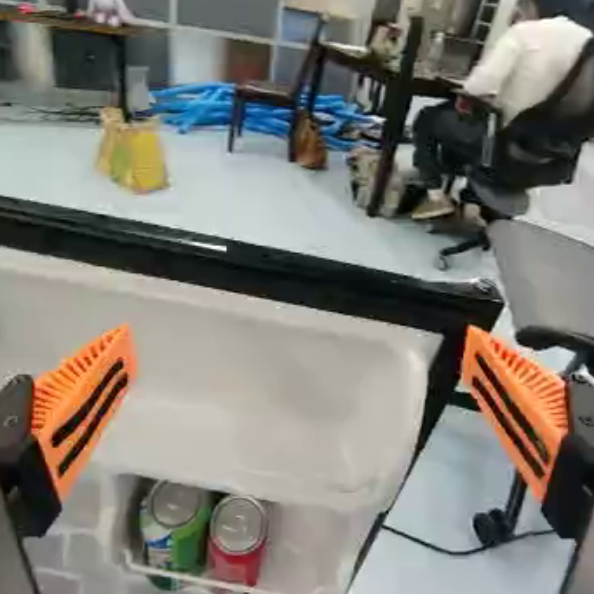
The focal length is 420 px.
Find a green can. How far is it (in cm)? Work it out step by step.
Position in the image: (175, 511)
Edge pixels: (140, 523), (206, 530)
Size in pixels = √((206 − 140)² + (530 − 523)²) = 66 px
Real size ≈ 6.0 cm
Distance = focal length × real size / size in pixels = 420 × 6.0 / 66 = 38.2 cm
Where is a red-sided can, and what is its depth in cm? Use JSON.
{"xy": [237, 528], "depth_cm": 38.6}
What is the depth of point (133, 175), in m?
2.135
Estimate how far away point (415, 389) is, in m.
0.286
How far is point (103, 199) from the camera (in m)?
2.067
